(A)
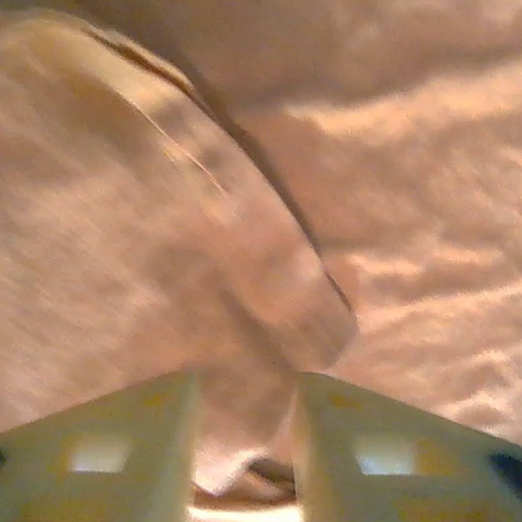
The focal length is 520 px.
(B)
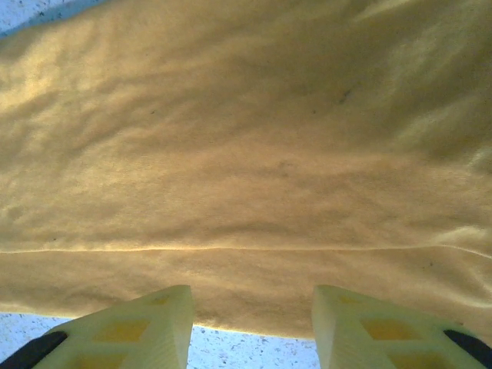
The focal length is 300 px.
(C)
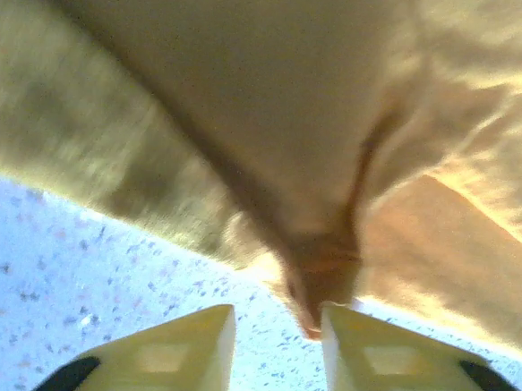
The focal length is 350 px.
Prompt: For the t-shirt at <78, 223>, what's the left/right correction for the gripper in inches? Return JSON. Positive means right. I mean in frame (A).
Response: {"right_in": -1.9}

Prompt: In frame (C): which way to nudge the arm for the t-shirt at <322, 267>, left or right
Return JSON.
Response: {"estimate": "right"}

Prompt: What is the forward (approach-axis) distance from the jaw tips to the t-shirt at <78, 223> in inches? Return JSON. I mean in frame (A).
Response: {"estimate_in": 2.5}

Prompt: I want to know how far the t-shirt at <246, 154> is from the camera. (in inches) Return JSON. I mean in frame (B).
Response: {"estimate_in": 5.9}

